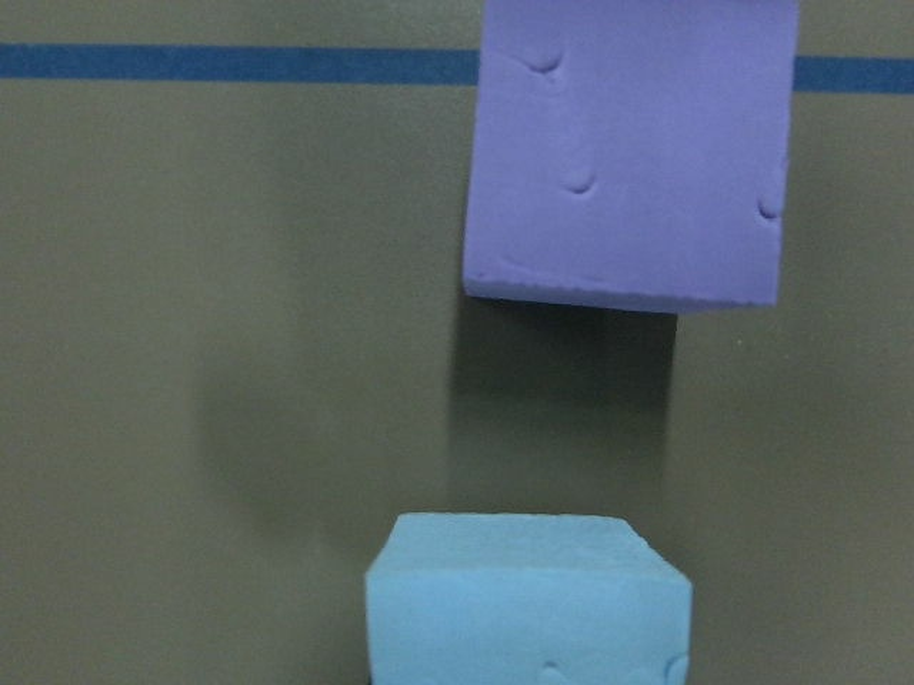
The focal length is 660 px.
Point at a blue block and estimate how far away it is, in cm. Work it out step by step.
Pixel: (526, 595)
Edges: (366, 598), (691, 598)
Size in the image = 691 - 366 = 325 px
Actual size: about 5.8 cm
Depth = focal length * actual size / size in the image = 660 * 5.8 / 325 = 11.8 cm
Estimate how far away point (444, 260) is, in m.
0.188
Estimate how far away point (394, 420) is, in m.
0.189
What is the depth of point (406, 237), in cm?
18.8
